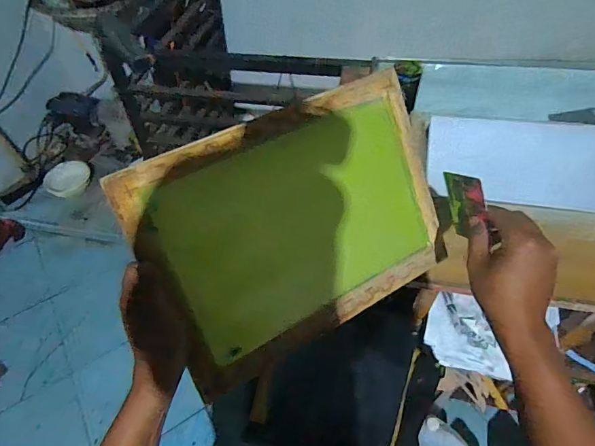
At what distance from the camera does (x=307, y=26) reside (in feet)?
6.772

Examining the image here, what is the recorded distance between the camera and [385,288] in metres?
0.490

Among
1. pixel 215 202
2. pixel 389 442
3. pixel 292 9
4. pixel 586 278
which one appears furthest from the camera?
pixel 292 9

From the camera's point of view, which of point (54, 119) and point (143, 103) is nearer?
point (143, 103)

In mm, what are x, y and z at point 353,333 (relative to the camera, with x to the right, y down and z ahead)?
(184, 364, 1295)

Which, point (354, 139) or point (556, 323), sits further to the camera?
point (556, 323)

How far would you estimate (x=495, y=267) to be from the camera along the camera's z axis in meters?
0.393

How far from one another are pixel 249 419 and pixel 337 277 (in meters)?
1.064

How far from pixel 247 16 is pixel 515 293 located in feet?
6.328

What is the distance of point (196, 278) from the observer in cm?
39.5

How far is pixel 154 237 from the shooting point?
0.370 m

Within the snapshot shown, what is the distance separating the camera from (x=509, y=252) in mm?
384

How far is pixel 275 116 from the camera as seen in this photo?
1.367 ft

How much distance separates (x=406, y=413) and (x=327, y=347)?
0.307 m

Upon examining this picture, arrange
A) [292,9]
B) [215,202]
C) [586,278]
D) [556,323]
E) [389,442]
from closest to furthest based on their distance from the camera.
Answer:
[215,202] < [586,278] < [556,323] < [389,442] < [292,9]

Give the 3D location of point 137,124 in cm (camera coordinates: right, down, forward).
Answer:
(-56.4, -34.7, 134.0)

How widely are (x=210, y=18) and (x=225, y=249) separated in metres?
1.725

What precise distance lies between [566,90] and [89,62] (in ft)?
6.975

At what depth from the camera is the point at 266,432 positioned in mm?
1305

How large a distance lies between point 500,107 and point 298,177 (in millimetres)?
808

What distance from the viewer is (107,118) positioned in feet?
7.271

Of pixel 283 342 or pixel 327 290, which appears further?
pixel 283 342

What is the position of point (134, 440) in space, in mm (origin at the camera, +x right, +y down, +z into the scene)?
(-145, 194, 339)
